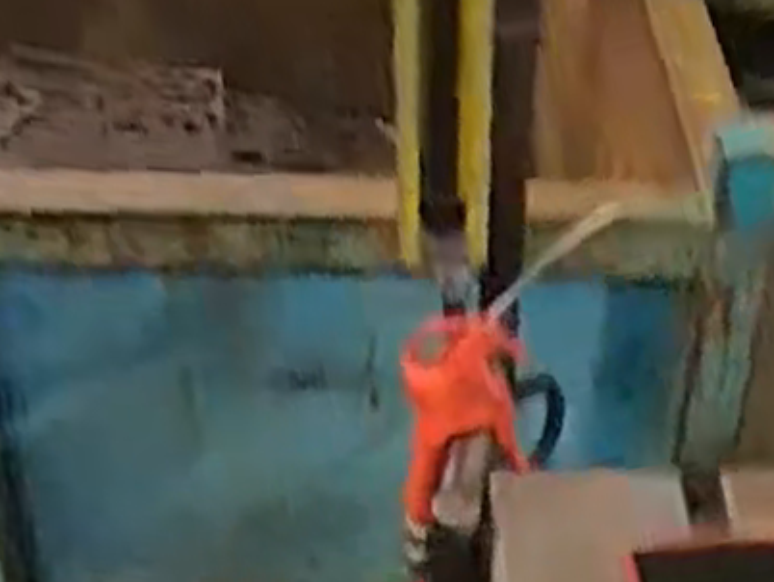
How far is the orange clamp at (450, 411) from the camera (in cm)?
88.5
